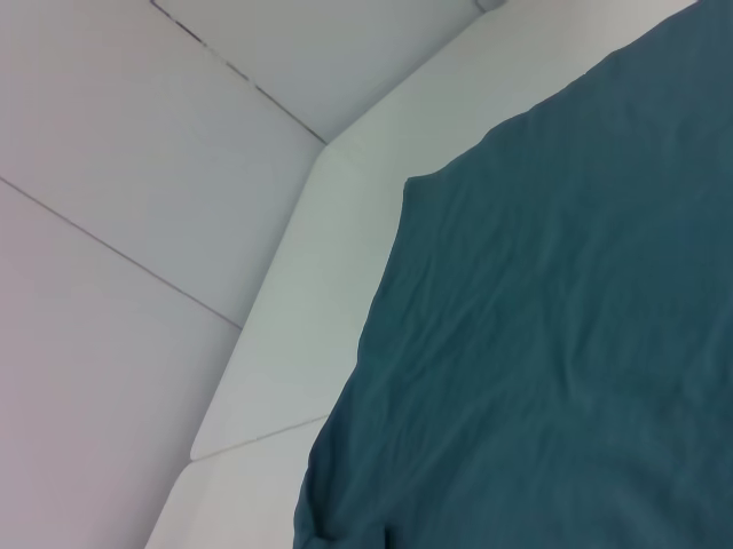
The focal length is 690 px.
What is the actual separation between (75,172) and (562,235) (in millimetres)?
710

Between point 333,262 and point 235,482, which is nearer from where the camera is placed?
point 235,482

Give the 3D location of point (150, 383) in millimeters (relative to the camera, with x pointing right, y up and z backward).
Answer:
(-308, -147, -970)

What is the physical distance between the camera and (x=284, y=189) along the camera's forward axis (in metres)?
1.168

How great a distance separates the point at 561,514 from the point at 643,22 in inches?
17.29

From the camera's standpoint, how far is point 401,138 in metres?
0.943

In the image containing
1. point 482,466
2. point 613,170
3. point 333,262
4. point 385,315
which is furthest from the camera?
point 333,262

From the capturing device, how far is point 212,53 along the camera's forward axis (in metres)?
1.100

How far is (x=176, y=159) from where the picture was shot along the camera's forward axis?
1.050 meters

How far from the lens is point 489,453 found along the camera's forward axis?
440 millimetres

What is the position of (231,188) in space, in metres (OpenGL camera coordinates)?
(-0.223, 0.143, -1.102)

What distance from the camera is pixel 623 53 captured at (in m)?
0.599

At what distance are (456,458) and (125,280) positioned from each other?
661mm

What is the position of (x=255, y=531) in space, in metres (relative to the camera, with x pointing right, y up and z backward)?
(-0.106, -0.232, -0.638)

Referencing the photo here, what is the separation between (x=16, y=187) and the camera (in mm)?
909

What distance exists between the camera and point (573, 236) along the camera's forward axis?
0.506 m

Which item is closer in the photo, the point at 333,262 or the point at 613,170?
the point at 613,170

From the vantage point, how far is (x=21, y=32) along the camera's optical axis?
0.938m

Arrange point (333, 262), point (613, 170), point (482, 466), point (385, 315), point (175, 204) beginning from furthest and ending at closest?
point (175, 204), point (333, 262), point (385, 315), point (613, 170), point (482, 466)

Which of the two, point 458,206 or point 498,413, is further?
point 458,206

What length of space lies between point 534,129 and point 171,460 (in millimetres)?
661

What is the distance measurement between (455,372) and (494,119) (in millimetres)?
327

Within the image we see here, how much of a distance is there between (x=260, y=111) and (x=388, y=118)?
0.243 meters
